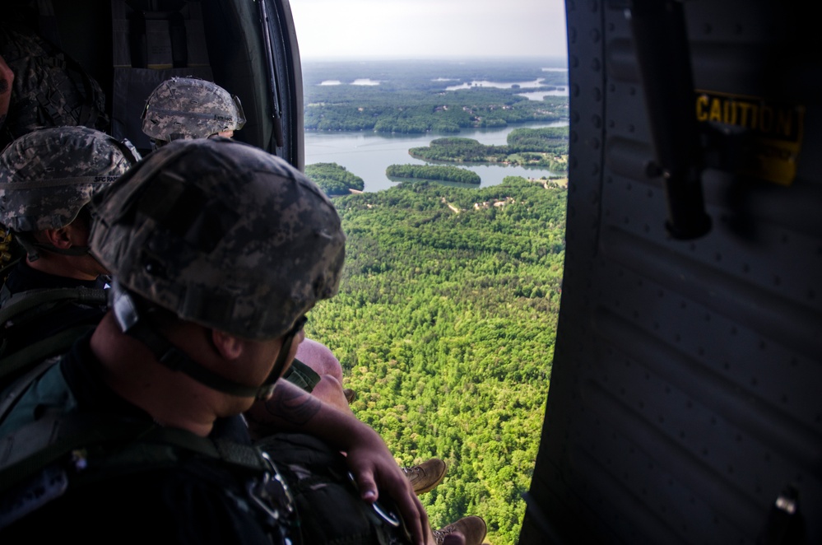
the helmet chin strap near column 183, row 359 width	2 centimetres
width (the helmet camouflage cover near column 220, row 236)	29 centimetres
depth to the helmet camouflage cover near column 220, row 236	109 centimetres
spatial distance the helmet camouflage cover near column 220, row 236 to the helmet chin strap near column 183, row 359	14 centimetres
